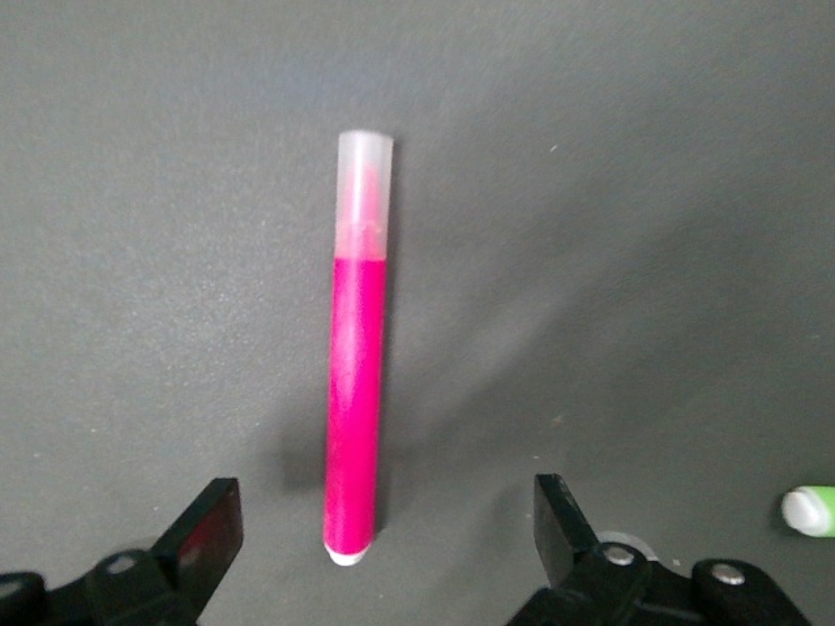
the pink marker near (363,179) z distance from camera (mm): 150
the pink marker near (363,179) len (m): 0.136
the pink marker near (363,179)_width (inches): 0.6
